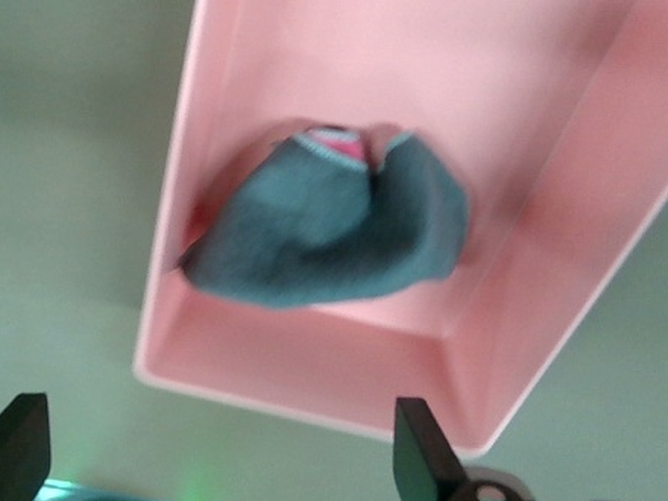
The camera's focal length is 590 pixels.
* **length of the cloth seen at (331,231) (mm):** 175
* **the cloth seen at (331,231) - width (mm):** 108
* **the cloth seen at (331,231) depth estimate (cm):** 38
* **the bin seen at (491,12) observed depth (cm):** 34
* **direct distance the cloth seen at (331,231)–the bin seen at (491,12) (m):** 0.16
